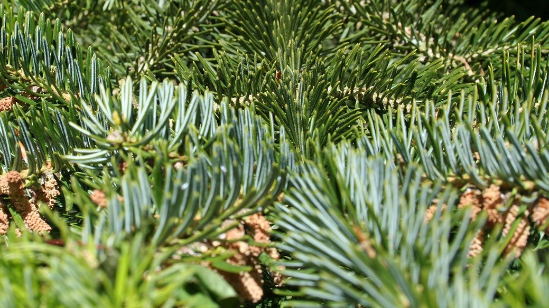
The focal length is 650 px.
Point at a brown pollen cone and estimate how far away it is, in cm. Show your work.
Position in the image: (21, 201)
Edges: (2, 174), (43, 232)
Span in the image = sqrt((43 - 2)^2 + (232 - 174)^2) = 71 px
Real span: about 2.6 cm
Distance = focal length * real span / span in the image = 650 * 2.6 / 71 = 23.8 cm
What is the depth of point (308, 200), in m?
0.202
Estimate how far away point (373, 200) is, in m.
0.193
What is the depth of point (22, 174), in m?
0.240
